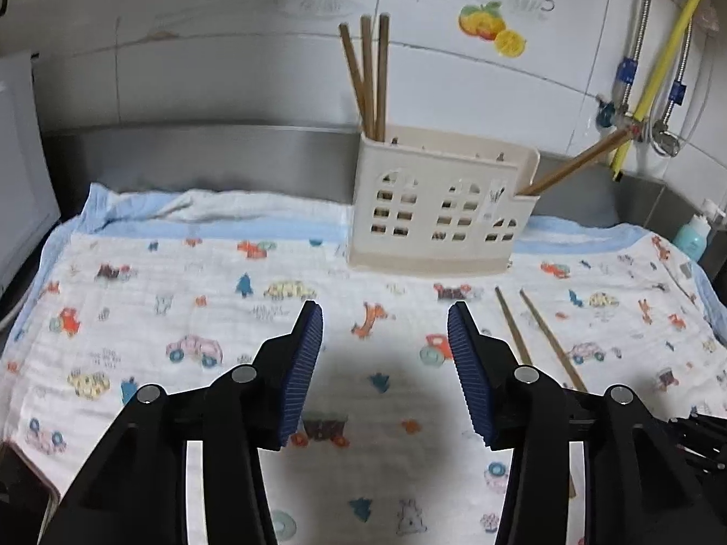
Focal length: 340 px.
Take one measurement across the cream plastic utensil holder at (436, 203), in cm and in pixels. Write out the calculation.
True size ≈ 15.3 cm
Opposite edges: (437, 275), (453, 133)
Size in pixels = √((453 − 437)² + (275 − 133)²) = 143 px
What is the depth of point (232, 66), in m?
0.332
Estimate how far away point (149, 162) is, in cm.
34.5
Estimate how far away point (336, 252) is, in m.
0.371
